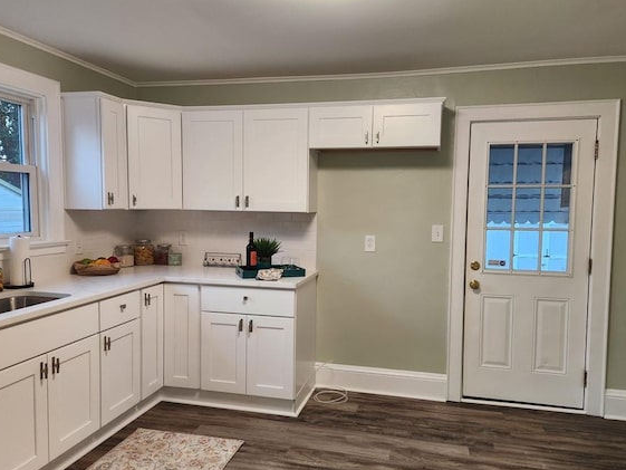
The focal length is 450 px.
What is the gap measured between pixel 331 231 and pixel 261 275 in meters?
0.69

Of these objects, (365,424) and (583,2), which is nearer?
(583,2)

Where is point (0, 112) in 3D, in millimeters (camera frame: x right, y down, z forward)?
(-1895, -744, 2777)

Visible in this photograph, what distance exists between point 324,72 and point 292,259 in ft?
4.65

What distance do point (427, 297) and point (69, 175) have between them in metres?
2.66

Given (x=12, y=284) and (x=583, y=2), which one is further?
(x=12, y=284)

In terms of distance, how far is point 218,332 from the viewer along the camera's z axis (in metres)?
3.09

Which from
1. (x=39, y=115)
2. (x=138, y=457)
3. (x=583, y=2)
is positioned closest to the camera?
(x=583, y=2)

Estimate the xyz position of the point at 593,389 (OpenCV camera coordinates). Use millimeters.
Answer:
(1920, 1056, 3002)

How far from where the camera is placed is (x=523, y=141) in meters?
3.04

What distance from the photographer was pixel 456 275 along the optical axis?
3195 millimetres

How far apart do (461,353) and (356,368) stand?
79 centimetres

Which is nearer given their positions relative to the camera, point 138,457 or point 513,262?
point 138,457

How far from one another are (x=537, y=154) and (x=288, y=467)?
8.33 feet

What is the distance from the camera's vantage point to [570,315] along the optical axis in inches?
120

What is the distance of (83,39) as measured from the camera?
2.78 m

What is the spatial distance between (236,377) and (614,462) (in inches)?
91.5

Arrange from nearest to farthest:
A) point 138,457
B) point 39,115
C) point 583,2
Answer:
point 583,2, point 138,457, point 39,115

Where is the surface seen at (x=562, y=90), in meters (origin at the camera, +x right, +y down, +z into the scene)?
(1.67, -0.96, 2.95)

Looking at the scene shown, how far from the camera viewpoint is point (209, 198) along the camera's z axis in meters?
3.37

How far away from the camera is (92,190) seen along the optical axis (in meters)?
3.07

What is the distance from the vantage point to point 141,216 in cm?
382

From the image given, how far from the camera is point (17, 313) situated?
2072 millimetres
